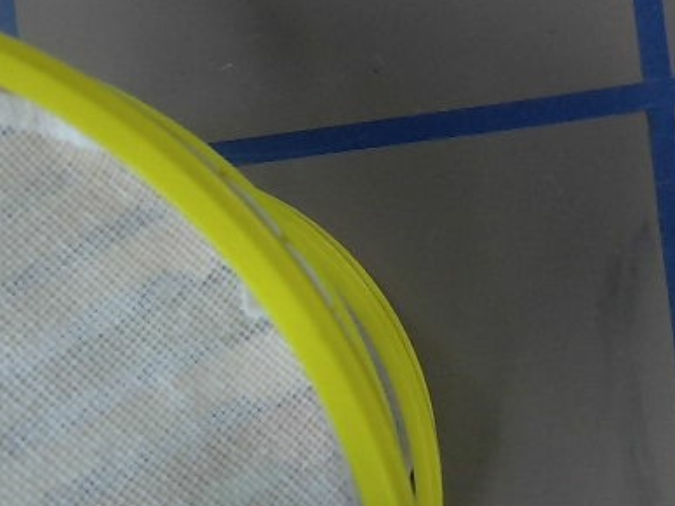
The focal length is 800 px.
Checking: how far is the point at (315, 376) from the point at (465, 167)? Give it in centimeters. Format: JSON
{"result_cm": 17.5}
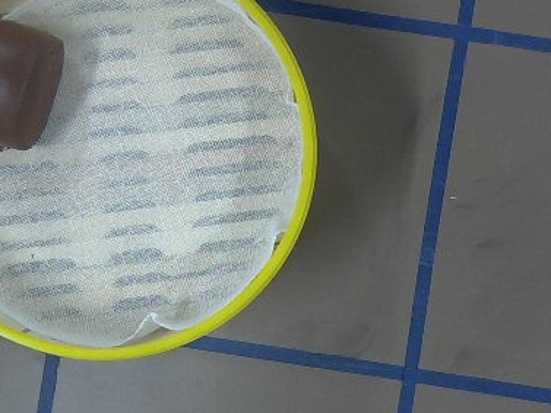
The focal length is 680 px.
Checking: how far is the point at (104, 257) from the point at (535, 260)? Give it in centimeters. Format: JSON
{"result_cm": 28.3}
